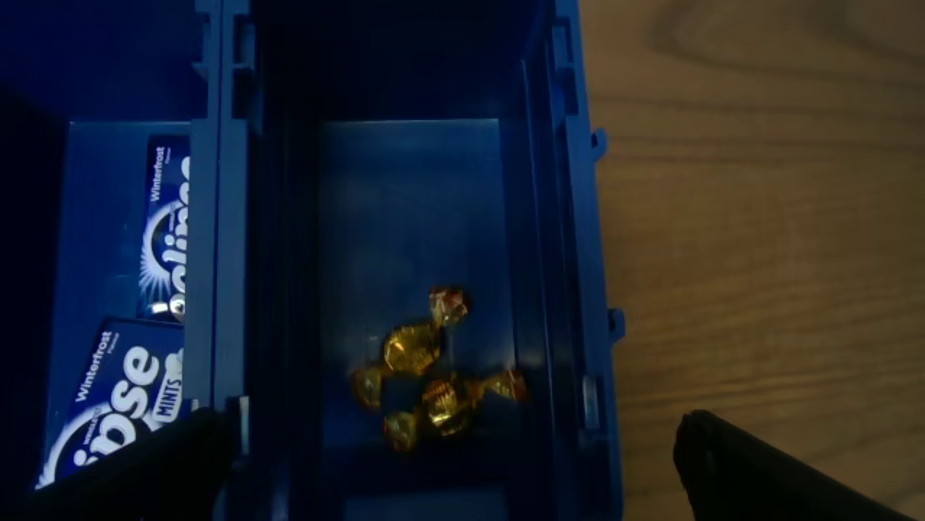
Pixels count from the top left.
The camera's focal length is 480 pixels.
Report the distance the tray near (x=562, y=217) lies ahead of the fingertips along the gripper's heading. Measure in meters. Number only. 0.054
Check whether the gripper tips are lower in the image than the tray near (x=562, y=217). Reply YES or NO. YES.
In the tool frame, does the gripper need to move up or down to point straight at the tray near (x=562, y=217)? up
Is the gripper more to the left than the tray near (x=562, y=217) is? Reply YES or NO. YES.
